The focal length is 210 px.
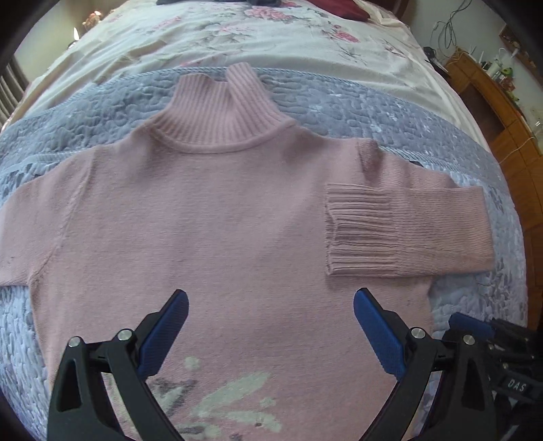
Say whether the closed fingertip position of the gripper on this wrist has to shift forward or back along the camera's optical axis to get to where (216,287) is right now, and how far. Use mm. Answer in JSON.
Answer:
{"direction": "forward", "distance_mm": 33}

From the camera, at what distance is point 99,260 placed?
0.149 meters

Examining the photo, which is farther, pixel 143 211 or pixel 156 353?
pixel 143 211

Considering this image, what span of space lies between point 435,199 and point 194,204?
0.891ft

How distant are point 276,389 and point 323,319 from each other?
7.4 cm

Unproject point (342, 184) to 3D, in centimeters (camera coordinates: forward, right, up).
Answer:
(19.8, 7.2, 4.6)

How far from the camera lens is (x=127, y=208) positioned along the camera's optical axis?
6.83 inches

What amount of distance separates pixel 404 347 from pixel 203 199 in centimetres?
19.1

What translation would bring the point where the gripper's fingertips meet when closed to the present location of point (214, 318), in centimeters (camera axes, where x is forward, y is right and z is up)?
(2.3, -4.6, -3.6)

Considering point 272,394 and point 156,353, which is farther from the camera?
point 272,394

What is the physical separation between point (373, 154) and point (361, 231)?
9.9 centimetres

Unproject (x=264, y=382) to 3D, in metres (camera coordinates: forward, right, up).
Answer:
(0.138, -0.006, -0.124)

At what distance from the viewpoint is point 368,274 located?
17.6 cm

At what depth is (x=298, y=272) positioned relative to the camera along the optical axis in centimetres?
17.6

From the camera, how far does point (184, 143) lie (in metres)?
0.201

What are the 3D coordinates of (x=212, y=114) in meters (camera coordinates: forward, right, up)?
(0.228, -0.075, 0.147)

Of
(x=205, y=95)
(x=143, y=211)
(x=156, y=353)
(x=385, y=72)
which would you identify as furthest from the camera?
(x=385, y=72)

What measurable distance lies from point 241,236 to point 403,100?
39.9 cm

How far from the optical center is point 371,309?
0.303 feet

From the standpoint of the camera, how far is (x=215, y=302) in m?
0.159

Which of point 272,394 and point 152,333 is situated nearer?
point 152,333

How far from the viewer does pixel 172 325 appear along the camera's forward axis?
90 millimetres

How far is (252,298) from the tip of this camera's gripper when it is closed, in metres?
0.042

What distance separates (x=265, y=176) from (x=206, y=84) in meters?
0.185

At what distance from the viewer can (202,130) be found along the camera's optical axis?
21.4 centimetres

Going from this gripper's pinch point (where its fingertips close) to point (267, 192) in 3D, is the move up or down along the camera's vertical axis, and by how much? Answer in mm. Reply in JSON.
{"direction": "up", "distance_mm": 72}

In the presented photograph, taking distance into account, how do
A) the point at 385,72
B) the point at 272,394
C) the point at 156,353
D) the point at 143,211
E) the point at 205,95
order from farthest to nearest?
the point at 385,72 → the point at 205,95 → the point at 143,211 → the point at 272,394 → the point at 156,353
